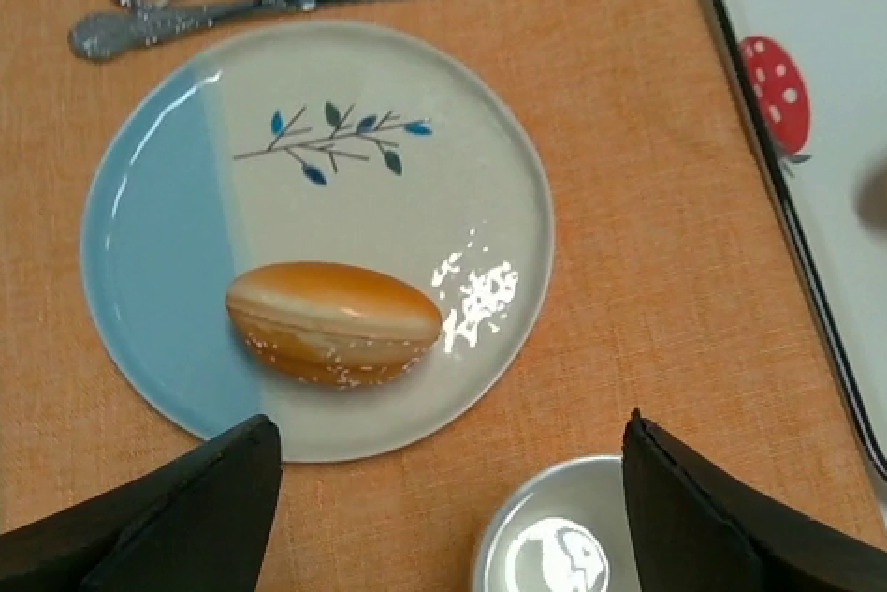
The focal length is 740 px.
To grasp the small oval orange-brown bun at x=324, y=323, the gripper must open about 0.048 meters.
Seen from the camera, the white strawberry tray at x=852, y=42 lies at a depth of 0.381 meters.
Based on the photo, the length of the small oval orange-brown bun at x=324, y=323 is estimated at 0.080 meters.
